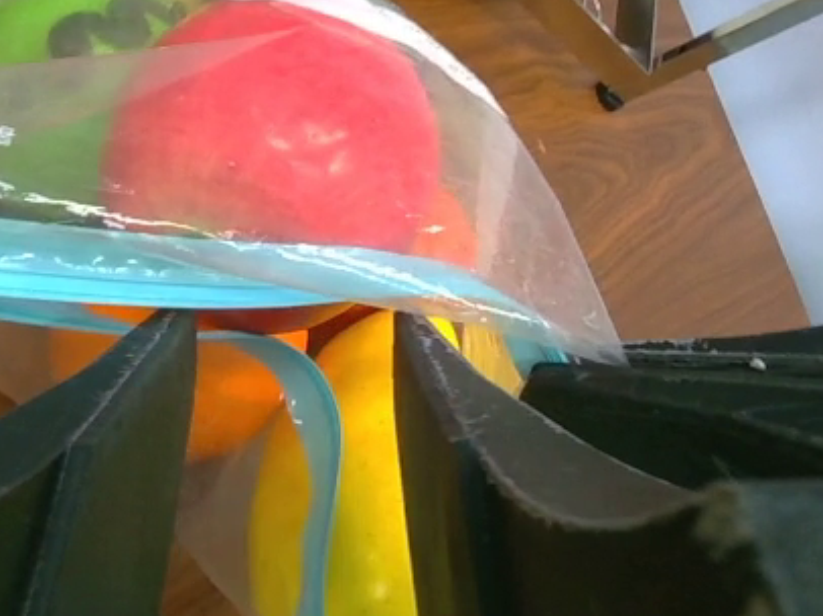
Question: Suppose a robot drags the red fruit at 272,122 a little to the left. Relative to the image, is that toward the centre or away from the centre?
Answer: away from the centre

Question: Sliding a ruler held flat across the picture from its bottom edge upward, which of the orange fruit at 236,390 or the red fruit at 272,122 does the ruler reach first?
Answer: the orange fruit

